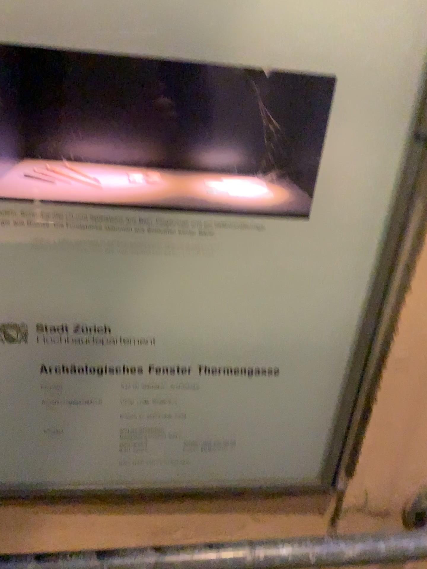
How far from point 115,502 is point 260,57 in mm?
654

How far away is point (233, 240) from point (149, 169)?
24 cm

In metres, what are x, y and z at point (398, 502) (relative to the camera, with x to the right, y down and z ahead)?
(0.31, 0.38, 0.79)

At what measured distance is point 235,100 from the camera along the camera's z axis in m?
0.70

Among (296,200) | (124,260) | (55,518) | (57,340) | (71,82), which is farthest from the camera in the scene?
(55,518)

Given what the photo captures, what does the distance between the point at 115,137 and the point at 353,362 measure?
47cm

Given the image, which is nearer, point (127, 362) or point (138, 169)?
point (127, 362)

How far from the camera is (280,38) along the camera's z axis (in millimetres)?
478

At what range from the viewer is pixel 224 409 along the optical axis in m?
0.66

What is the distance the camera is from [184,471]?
2.30ft

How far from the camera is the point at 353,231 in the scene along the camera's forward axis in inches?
22.4

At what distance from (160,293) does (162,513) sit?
40 centimetres

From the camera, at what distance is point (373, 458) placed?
74cm

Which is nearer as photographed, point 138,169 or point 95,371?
point 95,371

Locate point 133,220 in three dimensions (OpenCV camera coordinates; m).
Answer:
(-0.09, -0.07, 0.54)

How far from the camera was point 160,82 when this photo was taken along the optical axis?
0.69 meters

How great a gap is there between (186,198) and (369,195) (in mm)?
222

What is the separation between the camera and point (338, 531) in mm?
804

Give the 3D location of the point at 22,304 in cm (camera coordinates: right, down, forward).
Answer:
(-23, 3, 56)

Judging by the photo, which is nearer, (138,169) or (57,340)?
(57,340)

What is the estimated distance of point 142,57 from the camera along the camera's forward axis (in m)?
0.49

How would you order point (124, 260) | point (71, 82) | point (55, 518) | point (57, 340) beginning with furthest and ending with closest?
point (55, 518) > point (71, 82) > point (57, 340) > point (124, 260)

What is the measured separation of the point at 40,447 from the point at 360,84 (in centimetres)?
61
